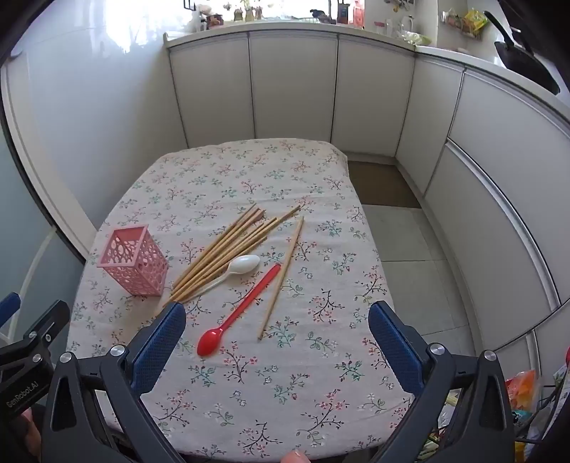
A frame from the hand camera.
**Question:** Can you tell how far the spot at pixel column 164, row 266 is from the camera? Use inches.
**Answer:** Relative to the camera, the spot at pixel column 164, row 266 sits at a depth of 13.5 in.

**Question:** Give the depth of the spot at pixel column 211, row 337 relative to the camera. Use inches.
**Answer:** The z-distance from the camera to the spot at pixel column 211, row 337 is 10.8 in.

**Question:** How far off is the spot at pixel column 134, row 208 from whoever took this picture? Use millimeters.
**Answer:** In this image, the depth of the spot at pixel column 134, row 208 is roughly 467 mm.

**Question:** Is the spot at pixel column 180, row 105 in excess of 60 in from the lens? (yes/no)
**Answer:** no

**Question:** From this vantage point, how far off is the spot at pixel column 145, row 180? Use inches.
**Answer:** The distance between the lens and the spot at pixel column 145, row 180 is 21.1 in.

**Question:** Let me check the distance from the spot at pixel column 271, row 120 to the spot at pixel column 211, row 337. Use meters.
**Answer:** Straight-line distance, the spot at pixel column 271, row 120 to the spot at pixel column 211, row 337: 1.031 m.

